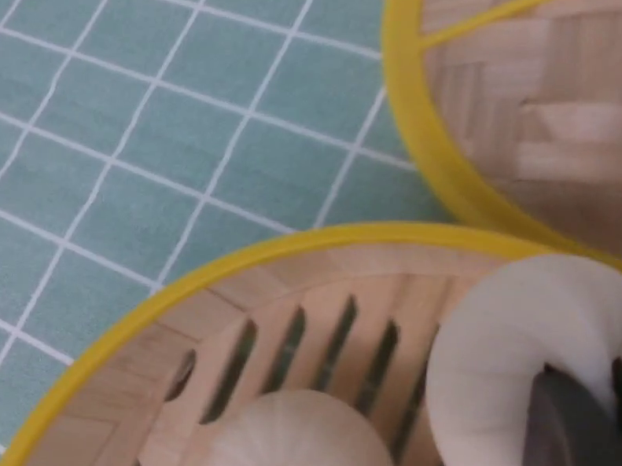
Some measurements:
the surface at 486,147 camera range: 23.5 cm
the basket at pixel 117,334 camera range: 20.8 cm
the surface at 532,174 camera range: 22.7 cm
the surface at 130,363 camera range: 21.4 cm
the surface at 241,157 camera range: 28.2 cm
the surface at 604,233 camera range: 21.3 cm
